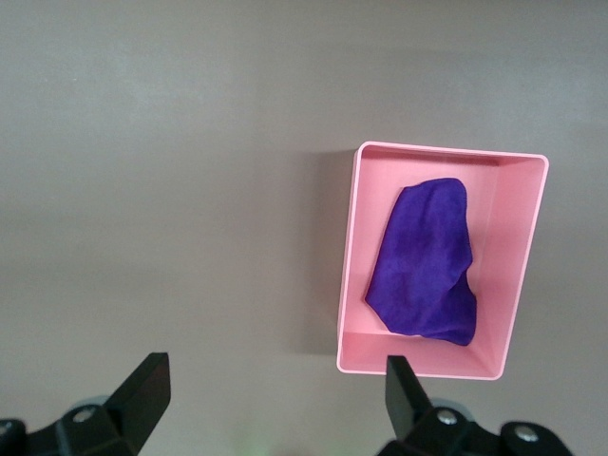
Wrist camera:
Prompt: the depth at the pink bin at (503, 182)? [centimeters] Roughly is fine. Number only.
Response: 54

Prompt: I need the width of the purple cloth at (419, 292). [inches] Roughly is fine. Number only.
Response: 5

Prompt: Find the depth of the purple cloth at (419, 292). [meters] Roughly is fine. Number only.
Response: 0.57

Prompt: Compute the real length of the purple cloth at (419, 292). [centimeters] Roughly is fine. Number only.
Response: 25

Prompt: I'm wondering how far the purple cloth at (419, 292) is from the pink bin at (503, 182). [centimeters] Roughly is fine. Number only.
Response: 21

